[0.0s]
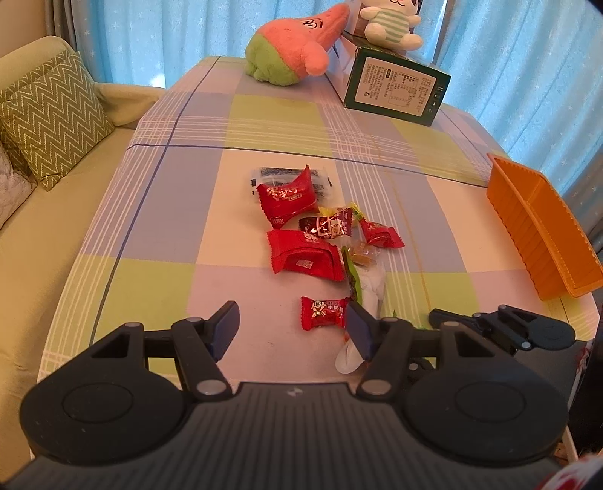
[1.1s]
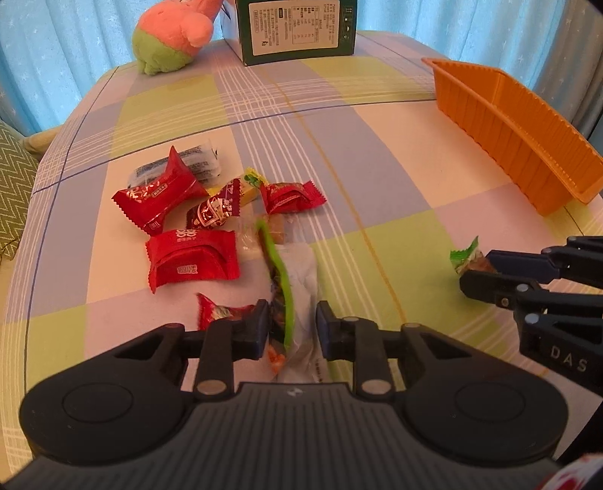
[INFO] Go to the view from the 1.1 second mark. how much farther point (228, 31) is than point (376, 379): 36.5 centimetres
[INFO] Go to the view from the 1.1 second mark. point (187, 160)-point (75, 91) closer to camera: point (187, 160)
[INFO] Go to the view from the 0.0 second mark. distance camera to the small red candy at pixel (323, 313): 21.2 centimetres
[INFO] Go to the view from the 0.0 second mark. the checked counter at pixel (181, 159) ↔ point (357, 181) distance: 21.9 centimetres
